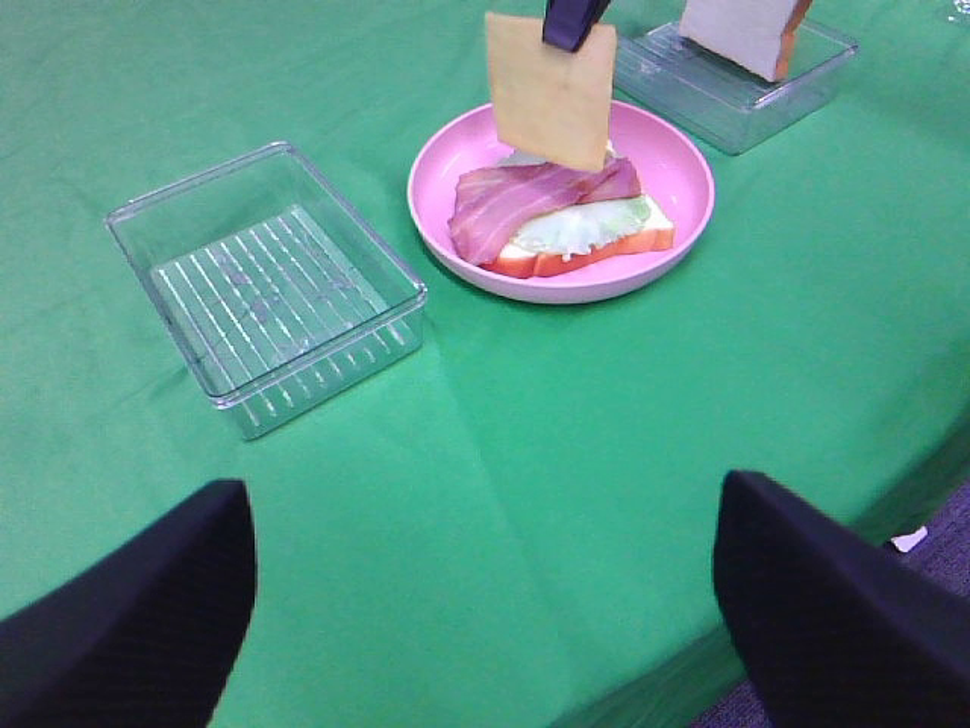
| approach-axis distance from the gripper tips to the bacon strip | 0.403 m. |
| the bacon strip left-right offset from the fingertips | 0.016 m right. |
